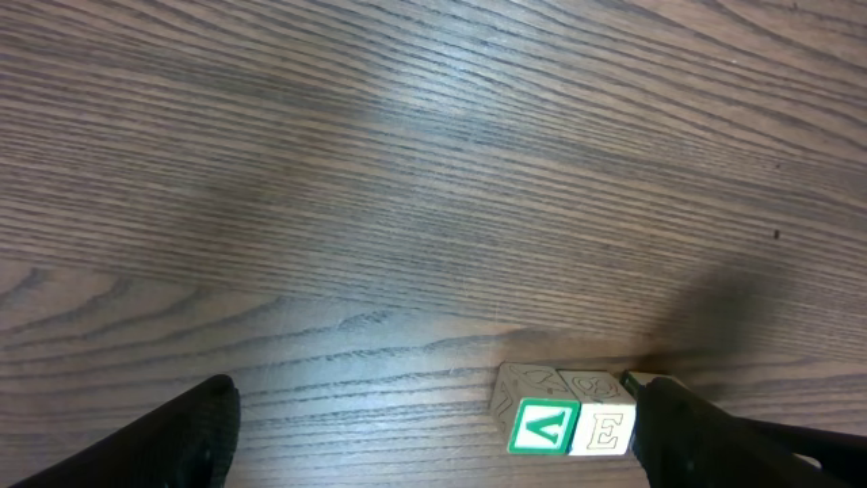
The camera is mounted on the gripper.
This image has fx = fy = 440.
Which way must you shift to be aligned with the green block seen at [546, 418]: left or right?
right
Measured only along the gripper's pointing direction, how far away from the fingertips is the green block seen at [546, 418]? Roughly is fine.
8cm
